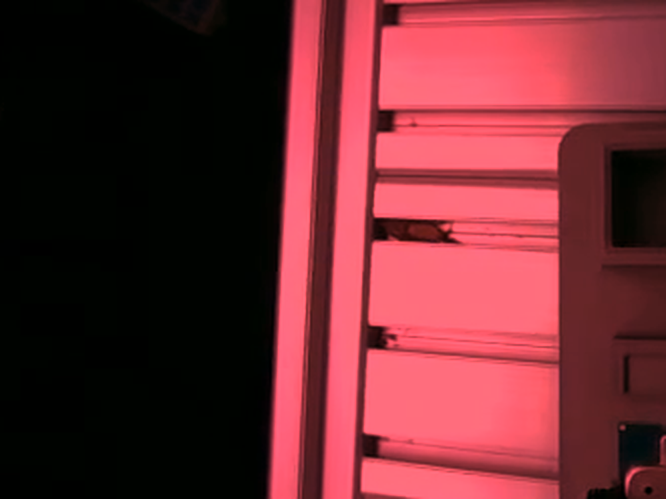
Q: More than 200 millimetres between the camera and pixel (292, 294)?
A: Yes
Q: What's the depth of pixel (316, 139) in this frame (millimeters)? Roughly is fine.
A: 275
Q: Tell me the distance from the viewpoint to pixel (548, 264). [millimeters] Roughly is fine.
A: 251
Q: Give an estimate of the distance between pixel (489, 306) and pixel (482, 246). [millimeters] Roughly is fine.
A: 20
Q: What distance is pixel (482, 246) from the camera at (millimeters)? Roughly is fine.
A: 260
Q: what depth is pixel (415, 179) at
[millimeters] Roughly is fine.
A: 269
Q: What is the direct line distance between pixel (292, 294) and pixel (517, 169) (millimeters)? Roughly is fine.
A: 87
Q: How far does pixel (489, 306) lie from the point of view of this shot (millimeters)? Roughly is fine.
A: 258
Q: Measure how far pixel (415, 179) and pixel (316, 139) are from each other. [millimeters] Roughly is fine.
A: 37
